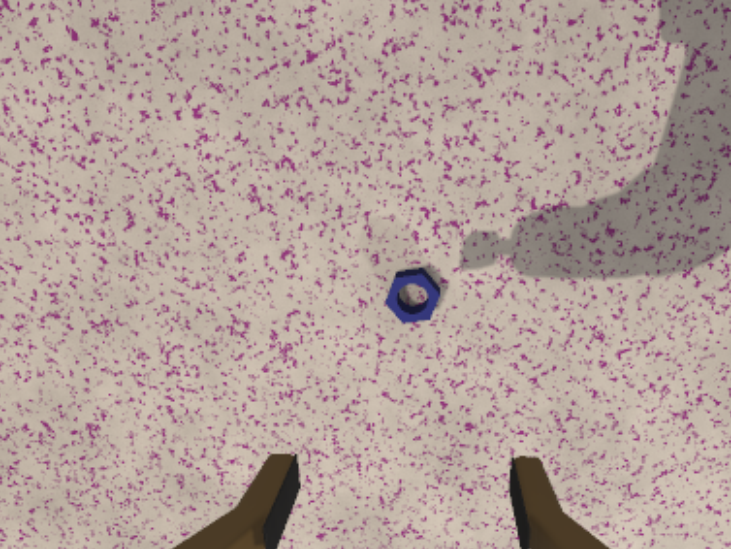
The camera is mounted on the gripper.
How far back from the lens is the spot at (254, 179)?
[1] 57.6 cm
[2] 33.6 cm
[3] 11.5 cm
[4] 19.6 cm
2
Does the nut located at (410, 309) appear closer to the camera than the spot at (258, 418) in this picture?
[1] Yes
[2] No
1
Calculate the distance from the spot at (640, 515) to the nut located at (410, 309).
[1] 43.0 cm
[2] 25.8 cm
2
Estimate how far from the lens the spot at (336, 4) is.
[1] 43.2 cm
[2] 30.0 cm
2
